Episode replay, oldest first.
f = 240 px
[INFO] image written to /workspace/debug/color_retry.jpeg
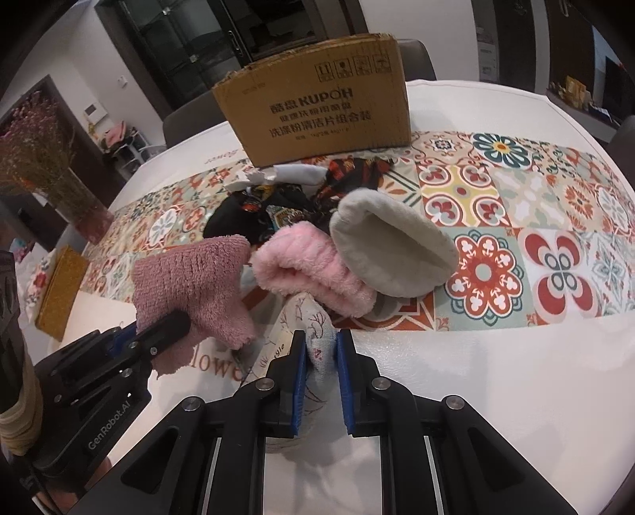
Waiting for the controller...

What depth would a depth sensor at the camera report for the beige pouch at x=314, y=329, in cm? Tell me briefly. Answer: 11.8 centimetres.
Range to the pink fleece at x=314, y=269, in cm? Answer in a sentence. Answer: I'd estimate 15.2 centimetres.
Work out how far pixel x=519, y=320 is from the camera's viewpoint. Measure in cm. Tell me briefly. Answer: About 14.0 centimetres.
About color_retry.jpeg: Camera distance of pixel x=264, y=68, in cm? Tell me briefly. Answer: 19.7 centimetres or so.
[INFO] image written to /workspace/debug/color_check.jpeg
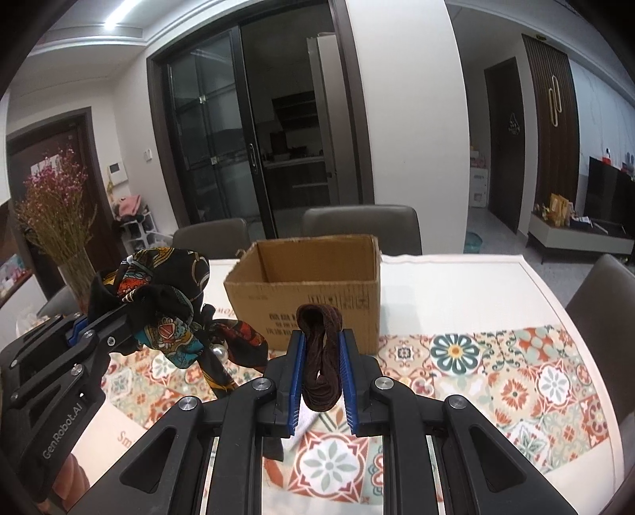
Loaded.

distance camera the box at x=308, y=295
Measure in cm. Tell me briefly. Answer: Approximately 32.5 centimetres.
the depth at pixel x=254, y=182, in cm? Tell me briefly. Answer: Somewhere near 153.5 centimetres.
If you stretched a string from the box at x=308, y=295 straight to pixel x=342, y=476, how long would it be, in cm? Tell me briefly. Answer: Somewhere around 24.3 centimetres.
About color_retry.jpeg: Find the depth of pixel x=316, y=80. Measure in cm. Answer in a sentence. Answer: I'd say 20.8 centimetres.
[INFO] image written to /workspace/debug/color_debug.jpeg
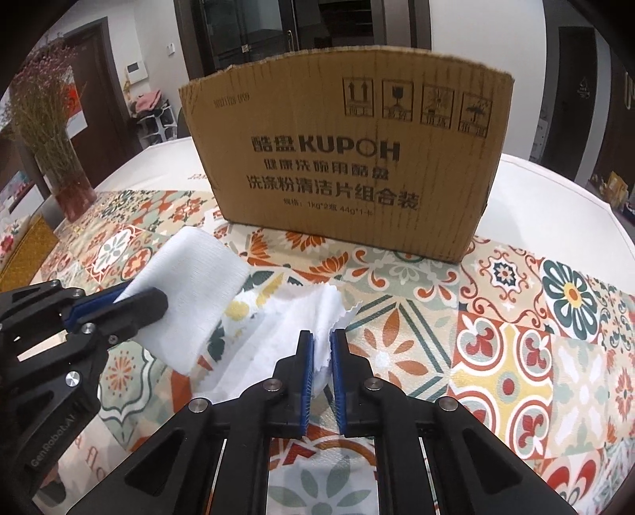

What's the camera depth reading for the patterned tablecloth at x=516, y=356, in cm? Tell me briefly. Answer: 12.1 centimetres or so.
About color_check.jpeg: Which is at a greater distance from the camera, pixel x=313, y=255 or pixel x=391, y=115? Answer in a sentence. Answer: That's pixel x=391, y=115.
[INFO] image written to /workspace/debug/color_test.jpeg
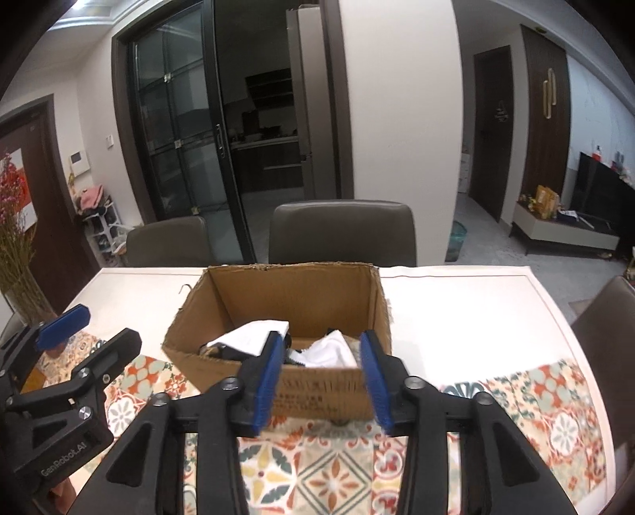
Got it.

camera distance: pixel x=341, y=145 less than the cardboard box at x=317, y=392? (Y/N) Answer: N
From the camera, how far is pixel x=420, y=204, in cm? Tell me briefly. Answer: Roughly 123.6 centimetres.
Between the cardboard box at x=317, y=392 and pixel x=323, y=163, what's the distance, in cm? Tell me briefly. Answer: Straight line: 137.3 centimetres.
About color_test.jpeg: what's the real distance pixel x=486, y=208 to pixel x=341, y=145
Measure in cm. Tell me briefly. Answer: Just about 238.3 centimetres.
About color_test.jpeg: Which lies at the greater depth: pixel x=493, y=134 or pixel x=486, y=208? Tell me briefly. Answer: pixel x=486, y=208
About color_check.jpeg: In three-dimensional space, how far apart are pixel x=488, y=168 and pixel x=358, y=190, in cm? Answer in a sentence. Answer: The distance is about 254.8 centimetres.
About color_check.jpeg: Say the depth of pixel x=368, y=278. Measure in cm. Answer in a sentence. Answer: It's roughly 46.2 centimetres from the lens.
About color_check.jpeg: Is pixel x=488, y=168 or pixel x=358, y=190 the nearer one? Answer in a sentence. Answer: That would be pixel x=358, y=190.
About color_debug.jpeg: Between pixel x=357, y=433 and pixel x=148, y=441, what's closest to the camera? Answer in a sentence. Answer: Pixel x=148, y=441 sits closer.
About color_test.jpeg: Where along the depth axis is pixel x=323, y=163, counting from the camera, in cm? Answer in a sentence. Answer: I'd say 135.3 centimetres.
